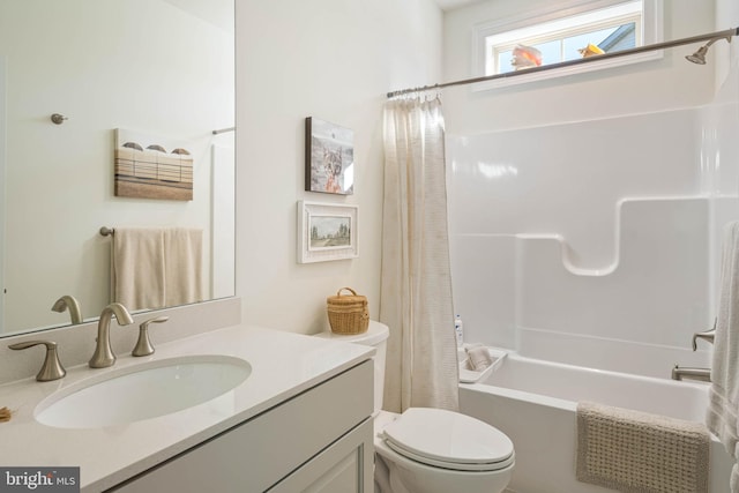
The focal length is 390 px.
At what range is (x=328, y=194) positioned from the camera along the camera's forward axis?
181cm

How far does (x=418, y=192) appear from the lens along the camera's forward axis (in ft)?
6.79

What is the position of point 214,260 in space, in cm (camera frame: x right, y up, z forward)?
(-51, -5, 129)

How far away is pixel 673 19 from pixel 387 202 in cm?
200

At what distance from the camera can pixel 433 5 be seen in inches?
110

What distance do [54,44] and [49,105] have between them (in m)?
0.15

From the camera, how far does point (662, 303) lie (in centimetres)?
222

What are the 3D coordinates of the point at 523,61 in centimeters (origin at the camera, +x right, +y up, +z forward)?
(107, 128, 273)

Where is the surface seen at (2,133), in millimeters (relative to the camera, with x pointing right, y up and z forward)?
(-795, 245, 851)

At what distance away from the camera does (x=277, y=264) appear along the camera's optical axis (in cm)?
155

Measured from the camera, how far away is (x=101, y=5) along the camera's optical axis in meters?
1.01

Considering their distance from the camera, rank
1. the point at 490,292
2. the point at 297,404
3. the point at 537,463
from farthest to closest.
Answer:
the point at 490,292, the point at 537,463, the point at 297,404

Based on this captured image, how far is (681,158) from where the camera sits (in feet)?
7.18

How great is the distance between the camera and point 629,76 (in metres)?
2.38

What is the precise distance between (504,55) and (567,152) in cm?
95

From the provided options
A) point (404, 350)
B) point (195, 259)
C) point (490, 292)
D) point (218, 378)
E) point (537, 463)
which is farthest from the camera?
point (490, 292)

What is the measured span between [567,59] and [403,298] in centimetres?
203

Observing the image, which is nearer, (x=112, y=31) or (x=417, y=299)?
(x=112, y=31)

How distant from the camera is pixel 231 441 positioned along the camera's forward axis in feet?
2.27

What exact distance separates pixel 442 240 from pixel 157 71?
1428 millimetres

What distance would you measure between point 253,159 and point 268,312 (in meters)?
0.58

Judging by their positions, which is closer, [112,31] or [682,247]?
[112,31]

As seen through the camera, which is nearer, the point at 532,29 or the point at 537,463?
the point at 537,463
